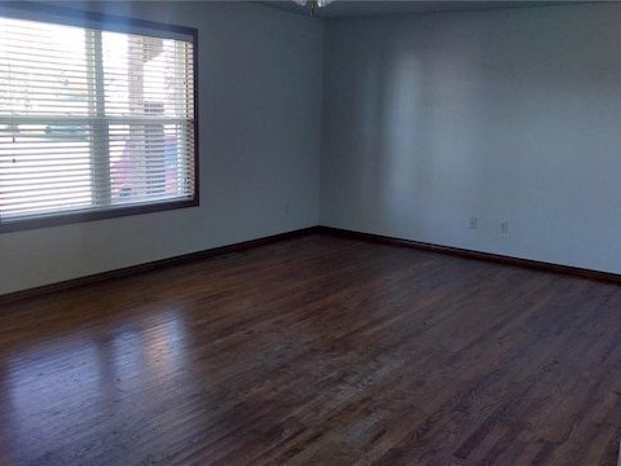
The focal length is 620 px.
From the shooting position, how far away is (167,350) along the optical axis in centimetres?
364

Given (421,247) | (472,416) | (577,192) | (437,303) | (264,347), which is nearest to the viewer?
(472,416)

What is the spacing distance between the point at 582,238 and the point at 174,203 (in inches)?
144

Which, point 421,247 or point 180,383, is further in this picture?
point 421,247

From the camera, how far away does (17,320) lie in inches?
161

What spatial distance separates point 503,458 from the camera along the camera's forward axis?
2.52 m

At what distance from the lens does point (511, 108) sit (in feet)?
18.6

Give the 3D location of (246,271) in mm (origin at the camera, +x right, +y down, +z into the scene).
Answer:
(-560, 335, 5450)

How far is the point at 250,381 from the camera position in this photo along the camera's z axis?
3.23 meters

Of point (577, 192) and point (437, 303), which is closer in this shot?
point (437, 303)

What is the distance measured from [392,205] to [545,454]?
425 cm

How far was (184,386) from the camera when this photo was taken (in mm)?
3164

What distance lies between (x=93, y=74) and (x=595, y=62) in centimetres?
409

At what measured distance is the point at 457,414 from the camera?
9.47ft

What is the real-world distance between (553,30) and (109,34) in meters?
3.72

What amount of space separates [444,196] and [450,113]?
83 centimetres

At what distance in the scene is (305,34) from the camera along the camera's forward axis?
260 inches

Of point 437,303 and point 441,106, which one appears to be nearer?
point 437,303

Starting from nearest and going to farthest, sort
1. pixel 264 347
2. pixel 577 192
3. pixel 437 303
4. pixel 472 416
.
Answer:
pixel 472 416 → pixel 264 347 → pixel 437 303 → pixel 577 192

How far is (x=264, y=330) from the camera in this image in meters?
3.97

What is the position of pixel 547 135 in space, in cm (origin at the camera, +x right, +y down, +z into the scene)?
(215, -88, 550)

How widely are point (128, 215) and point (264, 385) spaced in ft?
8.30

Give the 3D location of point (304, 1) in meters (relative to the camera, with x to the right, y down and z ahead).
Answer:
(-0.04, -1.46, 3.92)
